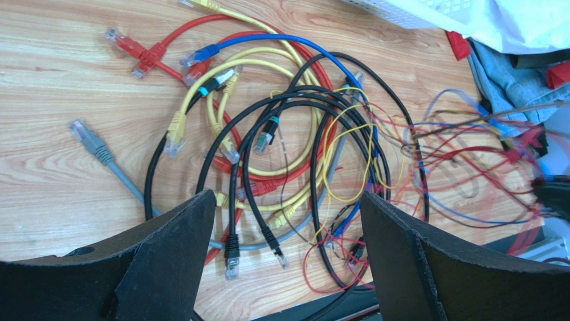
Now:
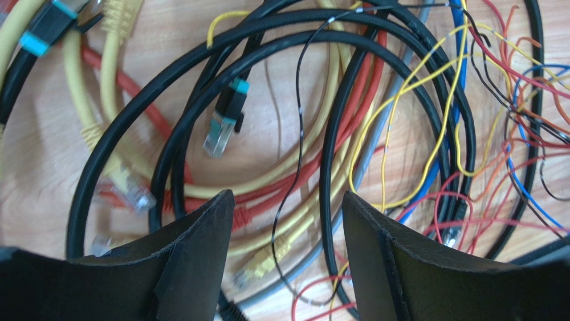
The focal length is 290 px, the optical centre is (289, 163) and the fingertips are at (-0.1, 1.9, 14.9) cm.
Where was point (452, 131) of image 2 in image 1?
[375, 160]
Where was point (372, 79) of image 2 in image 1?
[333, 129]
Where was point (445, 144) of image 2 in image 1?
[372, 168]
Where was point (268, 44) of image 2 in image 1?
[290, 103]
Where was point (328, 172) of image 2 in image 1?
[314, 171]
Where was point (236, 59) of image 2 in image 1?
[276, 107]
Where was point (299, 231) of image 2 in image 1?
[297, 204]
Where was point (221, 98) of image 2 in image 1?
[266, 125]
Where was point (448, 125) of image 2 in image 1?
[372, 156]
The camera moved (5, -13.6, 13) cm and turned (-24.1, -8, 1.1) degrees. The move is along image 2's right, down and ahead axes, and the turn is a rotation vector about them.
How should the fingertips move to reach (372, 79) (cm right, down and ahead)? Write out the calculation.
Match in image 1: (333, 129)
Lens distortion: small
With the camera's turn undone = (333, 129) rotated by (24.1, 8, -1.1) degrees = (385, -15)
Shift in y = -15 - 79 = -94 px
Pixels from centre = -15 - 163 = -178 px
Depth = (focal length * move down - pixels from centre * move ahead) / shift = (290 * (-13.6) - (-178) * 13) / (-94) = (-3944 - (-2314)) / (-94) = -1630 / (-94) = 17.3 cm
Right of the camera = (x - centre x) * depth / focal length = (372 - 289) * 17.3 / 290 = 5.0 cm
Down from the camera = (y - centre y) * depth / focal length = (79 - 163) * 17.3 / 290 = -5.0 cm
From the fingertips = (right, down, depth) - fingertips = (5.0, -5.0, 17.3) - (-0.1, 1.9, 14.9) = (5.1, -6.9, 2.4) cm
Would closing now pinch that exact spot? no
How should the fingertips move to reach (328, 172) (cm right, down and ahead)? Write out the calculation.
Match in image 1: (314, 171)
Lens distortion: small
With the camera's turn undone = (314, 171) rotated by (24.1, 8, -1.1) degrees = (359, 40)
Shift in y = 40 - 172 = -132 px
Pixels from centre = 40 - 163 = -123 px
Depth = (focal length * move down - pixels from centre * move ahead) / shift = (290 * (-13.6) - (-123) * 13) / (-132) = (-3944 - (-1599)) / (-132) = -2345 / (-132) = 17.8 cm
Right of the camera = (x - centre x) * depth / focal length = (328 - 289) * 17.8 / 290 = 2.4 cm
Down from the camera = (y - centre y) * depth / focal length = (172 - 163) * 17.8 / 290 = 0.6 cm
From the fingertips = (right, down, depth) - fingertips = (2.4, 0.6, 17.8) - (-0.1, 1.9, 14.9) = (2.5, -1.3, 2.9) cm
Would closing now pinch that exact spot? no
